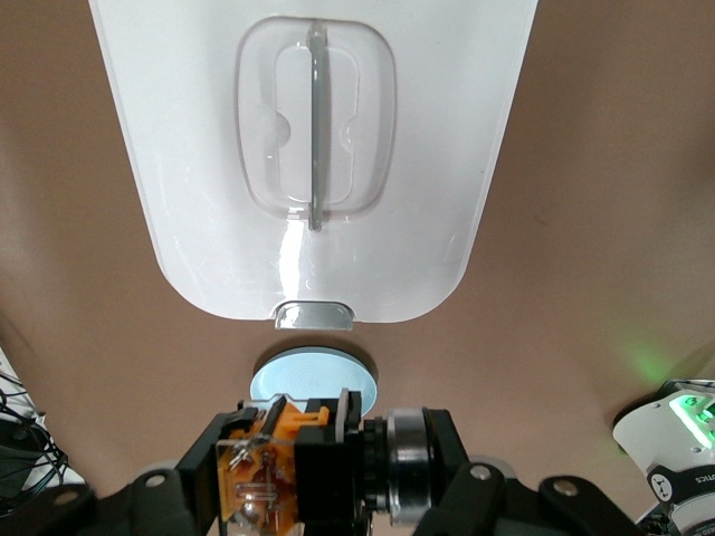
Operator: what depth is the spot at (142,103) at
Measure in cm. Reply in plain English.
Robot: The photo places the spot at (142,103) at a depth of 25.5 centimetres.
Operator: what depth is the spot at (66,75) at
Measure in cm. Reply in plain English.
Robot: The photo places the spot at (66,75) at a depth of 38.3 centimetres.
Operator: what depth is the spot at (578,279) at
Measure in cm. Reply in plain English.
Robot: The photo places the spot at (578,279) at a depth of 55.6 centimetres.
Operator: what depth is the spot at (69,424) at
Measure in cm. Reply in plain English.
Robot: The photo places the spot at (69,424) at a depth of 69.8 centimetres.
Operator: what depth is the spot at (242,343) at
Measure in cm. Reply in plain English.
Robot: The photo places the spot at (242,343) at a depth of 60.0 centimetres.
Operator: what depth is the spot at (165,121) at
Measure in cm. Reply in plain English.
Robot: The photo places the spot at (165,121) at a depth of 26.2 centimetres.
